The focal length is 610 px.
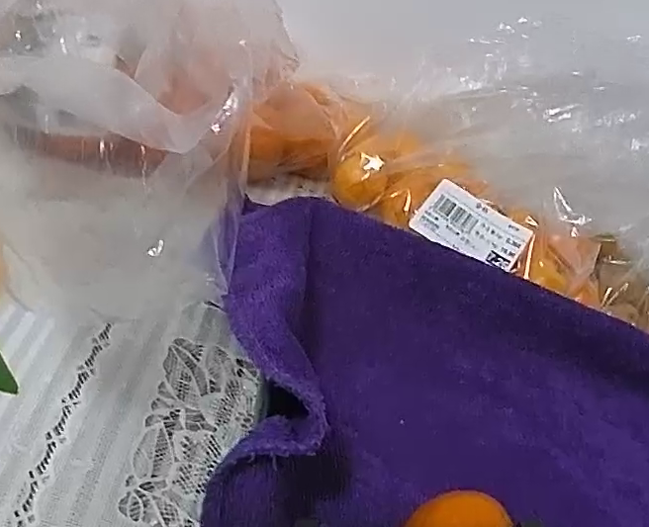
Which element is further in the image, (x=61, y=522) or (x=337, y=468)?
(x=337, y=468)

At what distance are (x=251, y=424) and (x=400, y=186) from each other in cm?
17.4

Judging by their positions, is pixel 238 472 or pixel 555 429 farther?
pixel 555 429

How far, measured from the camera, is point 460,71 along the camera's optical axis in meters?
0.36

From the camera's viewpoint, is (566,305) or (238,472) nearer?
(238,472)

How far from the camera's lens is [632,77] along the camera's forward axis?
354mm

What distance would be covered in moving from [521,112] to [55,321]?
29.4 cm

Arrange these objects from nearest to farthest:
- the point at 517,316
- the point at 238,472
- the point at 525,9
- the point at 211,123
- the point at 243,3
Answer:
1. the point at 238,472
2. the point at 211,123
3. the point at 243,3
4. the point at 517,316
5. the point at 525,9

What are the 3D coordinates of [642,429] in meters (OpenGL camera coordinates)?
(0.159, -0.080, -0.266)

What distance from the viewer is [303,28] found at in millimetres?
368

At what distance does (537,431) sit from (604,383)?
66 millimetres

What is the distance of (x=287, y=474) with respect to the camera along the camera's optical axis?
13.6cm

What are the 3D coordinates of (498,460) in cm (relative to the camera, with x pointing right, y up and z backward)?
(6.4, -7.3, -21.1)

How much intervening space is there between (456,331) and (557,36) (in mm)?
223

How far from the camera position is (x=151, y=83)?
0.18 m

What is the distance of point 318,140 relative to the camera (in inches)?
13.03

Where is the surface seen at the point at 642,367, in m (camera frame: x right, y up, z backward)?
(0.162, -0.049, -0.277)

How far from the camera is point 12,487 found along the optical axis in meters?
0.14

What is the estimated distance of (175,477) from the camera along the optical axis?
164 millimetres

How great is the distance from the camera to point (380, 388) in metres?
0.22

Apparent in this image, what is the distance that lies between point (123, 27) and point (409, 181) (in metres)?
0.19

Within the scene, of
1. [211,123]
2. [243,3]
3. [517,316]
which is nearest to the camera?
[211,123]

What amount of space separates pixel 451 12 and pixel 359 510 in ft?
1.00
